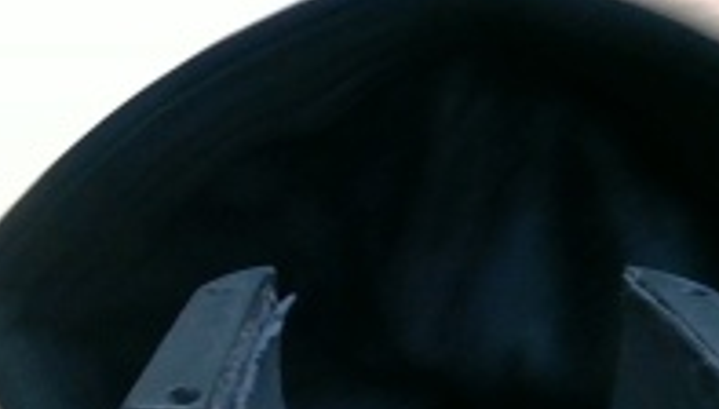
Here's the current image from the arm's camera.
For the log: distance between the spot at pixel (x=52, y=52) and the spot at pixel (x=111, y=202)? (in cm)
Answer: approximately 16.8 cm
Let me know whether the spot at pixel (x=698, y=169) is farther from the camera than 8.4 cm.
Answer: yes
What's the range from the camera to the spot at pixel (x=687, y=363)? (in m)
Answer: approximately 0.084 m
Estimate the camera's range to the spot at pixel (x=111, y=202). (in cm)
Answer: approximately 15.7 cm
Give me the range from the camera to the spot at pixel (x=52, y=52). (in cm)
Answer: approximately 30.1 cm
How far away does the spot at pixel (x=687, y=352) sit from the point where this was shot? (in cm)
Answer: approximately 8.5 cm
